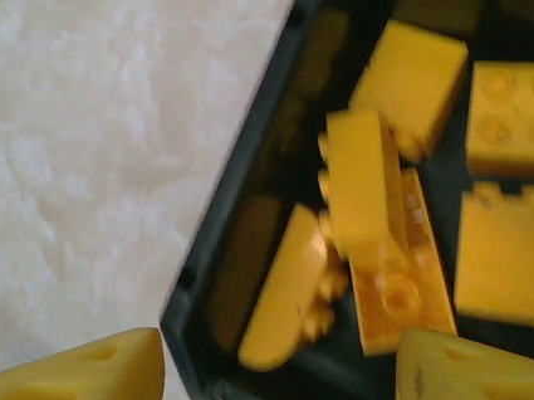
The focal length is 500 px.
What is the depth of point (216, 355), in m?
0.176
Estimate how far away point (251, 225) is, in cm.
16.7
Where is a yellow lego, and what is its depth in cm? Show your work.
Position in the image: (520, 117)
Edge pixels: (520, 174), (523, 62)
Size in the image = √((523 − 520)² + (174 − 62)²) = 112 px
True size ≈ 3.8 cm
Depth = focal length × true size / size in the image = 500 × 3.8 / 112 = 17.0 cm
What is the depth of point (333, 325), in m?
0.210
